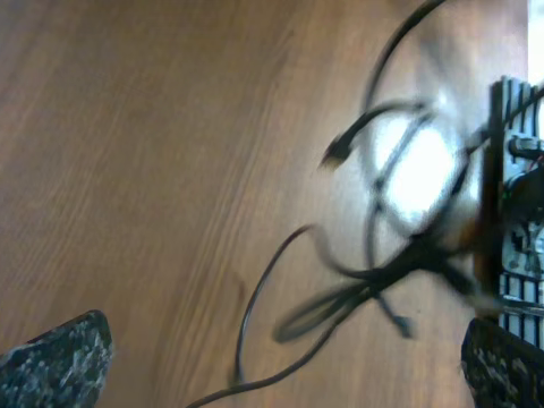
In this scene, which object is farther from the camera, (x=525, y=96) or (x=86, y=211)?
(x=525, y=96)

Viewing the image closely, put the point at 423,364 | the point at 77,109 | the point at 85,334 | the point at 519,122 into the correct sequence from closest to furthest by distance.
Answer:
1. the point at 85,334
2. the point at 423,364
3. the point at 77,109
4. the point at 519,122

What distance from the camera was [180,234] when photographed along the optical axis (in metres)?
0.43

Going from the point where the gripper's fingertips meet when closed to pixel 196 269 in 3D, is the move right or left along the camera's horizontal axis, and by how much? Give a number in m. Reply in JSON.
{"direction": "left", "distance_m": 0.089}

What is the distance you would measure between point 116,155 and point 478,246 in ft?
1.55

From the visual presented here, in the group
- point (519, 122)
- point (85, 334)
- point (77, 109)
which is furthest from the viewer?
point (519, 122)

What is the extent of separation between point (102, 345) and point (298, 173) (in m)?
0.39

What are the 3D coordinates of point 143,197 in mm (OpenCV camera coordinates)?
(-150, -7, 440)

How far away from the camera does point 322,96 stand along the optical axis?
1.671 ft

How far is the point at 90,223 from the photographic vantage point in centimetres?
42.5

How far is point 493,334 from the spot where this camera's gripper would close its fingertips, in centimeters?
4.9

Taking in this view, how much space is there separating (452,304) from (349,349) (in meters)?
0.14

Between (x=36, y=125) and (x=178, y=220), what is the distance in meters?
0.21

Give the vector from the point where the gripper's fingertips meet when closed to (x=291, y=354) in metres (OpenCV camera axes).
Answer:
(0.017, 0.131, 0.308)

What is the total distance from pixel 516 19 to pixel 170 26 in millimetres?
571

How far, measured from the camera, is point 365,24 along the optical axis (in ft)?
1.83

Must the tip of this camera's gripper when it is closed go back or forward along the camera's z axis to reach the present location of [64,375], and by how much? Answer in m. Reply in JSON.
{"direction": "back", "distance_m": 0.018}

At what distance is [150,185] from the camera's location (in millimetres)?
445

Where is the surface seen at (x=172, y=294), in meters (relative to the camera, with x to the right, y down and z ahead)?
(-0.108, 0.099, 0.410)

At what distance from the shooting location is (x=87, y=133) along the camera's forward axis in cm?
45.7

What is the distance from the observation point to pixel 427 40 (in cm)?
56.4

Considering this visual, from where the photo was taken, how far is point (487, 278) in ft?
1.49

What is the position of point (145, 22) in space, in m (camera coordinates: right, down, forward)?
(-0.173, -0.251, 0.515)

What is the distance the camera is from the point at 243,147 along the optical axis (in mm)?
472

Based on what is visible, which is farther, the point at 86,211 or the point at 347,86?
the point at 347,86

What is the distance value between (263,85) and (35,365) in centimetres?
47.6

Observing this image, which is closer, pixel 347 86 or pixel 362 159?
pixel 362 159
